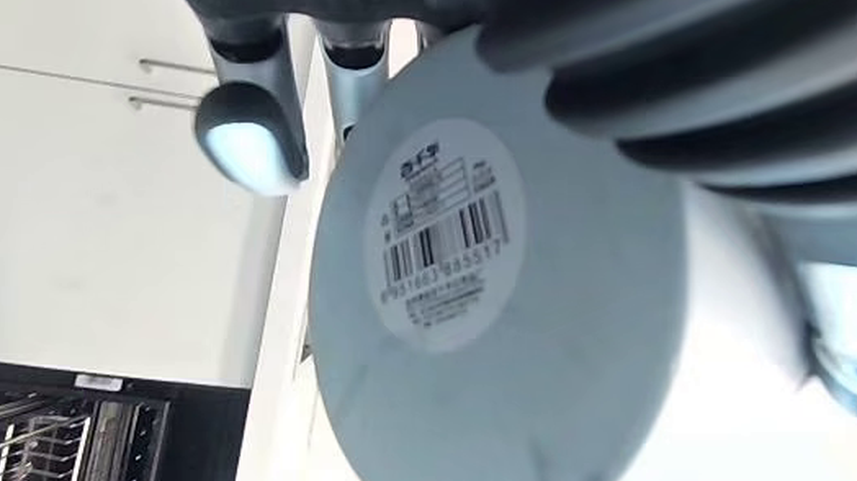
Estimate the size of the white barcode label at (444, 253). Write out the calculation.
True span ~ 4.3 cm
Edges: (444, 120), (444, 350)
Apparent span = 350 - 120 = 230 px
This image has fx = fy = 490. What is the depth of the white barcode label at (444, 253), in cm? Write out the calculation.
Distance from the camera = focal length * true span / apparent span = 490 * 4.3 / 230 = 9.2 cm
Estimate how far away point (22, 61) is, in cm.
60.0
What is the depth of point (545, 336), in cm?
7.3
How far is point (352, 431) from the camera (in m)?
0.103
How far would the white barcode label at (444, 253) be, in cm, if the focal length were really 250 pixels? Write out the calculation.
Distance from the camera = focal length * true span / apparent span = 250 * 4.3 / 230 = 4.7 cm
